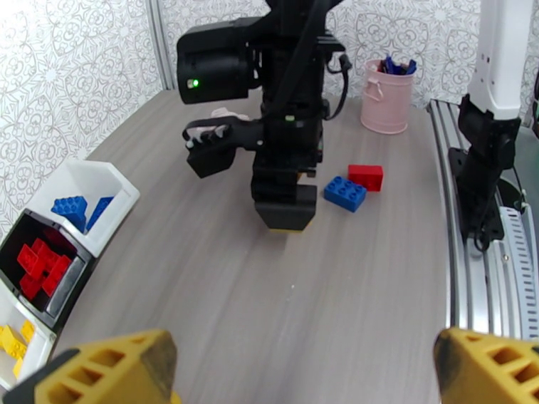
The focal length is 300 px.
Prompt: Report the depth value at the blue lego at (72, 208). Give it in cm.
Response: 32.2

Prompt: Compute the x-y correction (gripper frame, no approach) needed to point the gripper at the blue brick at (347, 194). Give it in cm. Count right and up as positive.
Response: (6.1, -7.6)

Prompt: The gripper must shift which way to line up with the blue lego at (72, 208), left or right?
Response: left

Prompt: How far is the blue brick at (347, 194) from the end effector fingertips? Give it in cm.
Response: 30.1

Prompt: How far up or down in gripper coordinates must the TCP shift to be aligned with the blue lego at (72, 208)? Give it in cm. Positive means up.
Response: -6.5

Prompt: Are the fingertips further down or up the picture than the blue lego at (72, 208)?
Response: down

